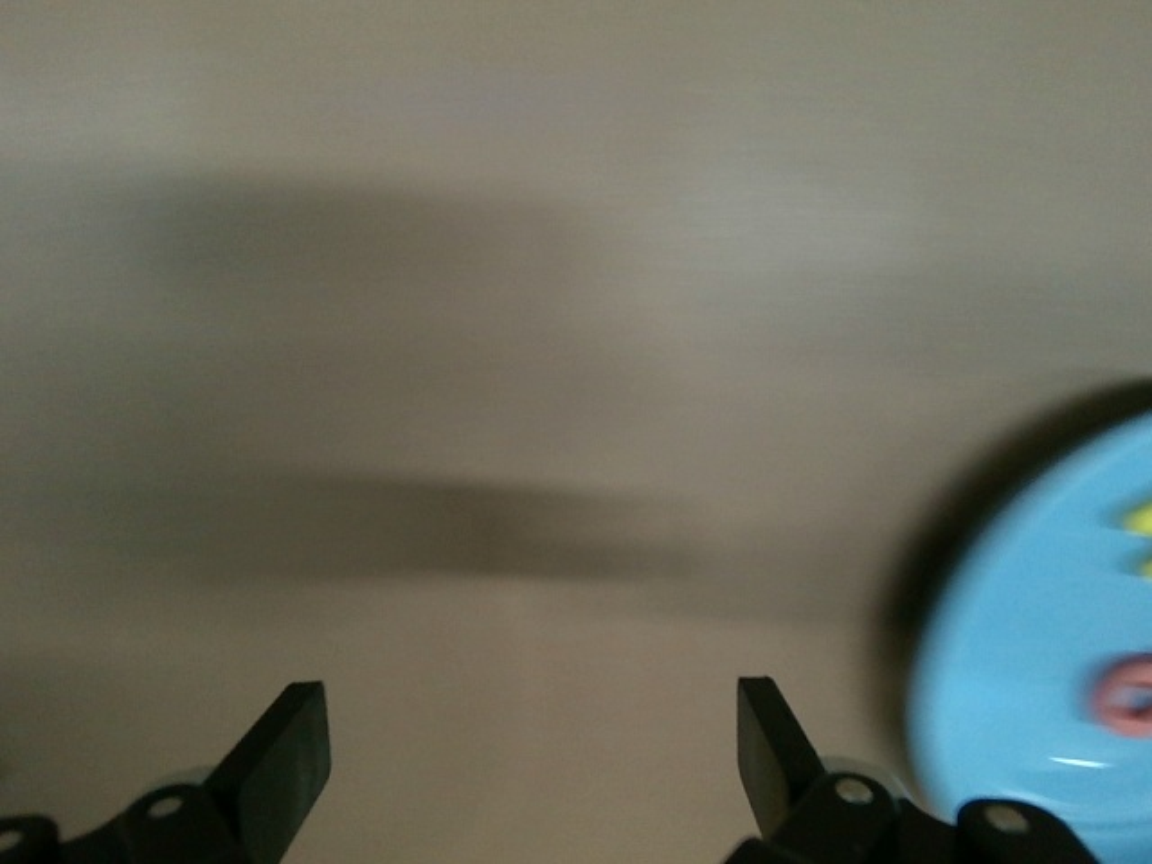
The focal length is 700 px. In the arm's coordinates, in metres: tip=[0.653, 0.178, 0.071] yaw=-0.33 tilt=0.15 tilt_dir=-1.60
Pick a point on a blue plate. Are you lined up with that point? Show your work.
Blue plate: at (1035, 684)
Where the gripper would land: (535, 553)
Offset right in the image ≈ 0.188 m
Offset up in the image ≈ -0.060 m
Image right, in the arm's axes = (cos(yaw), sin(yaw)) = (cos(-0.33), sin(-0.33)) = (0.946, -0.324)
Image up, in the arm's axes = (-sin(yaw), cos(yaw)) = (0.324, 0.946)
Move = offset right × image right + offset up × image up = 0.188 × (0.946, -0.324) + (-0.060) × (0.324, 0.946) = (0.158, -0.118) m
Goal = tip + move = (0.653, 0.178) + (0.158, -0.118) = (0.811, 0.060) m
Distance to move = √(0.158² + (-0.118)²) = 0.197 m
Lined up (within 0.02 m)? 0.197 ≥ 0.02, so no
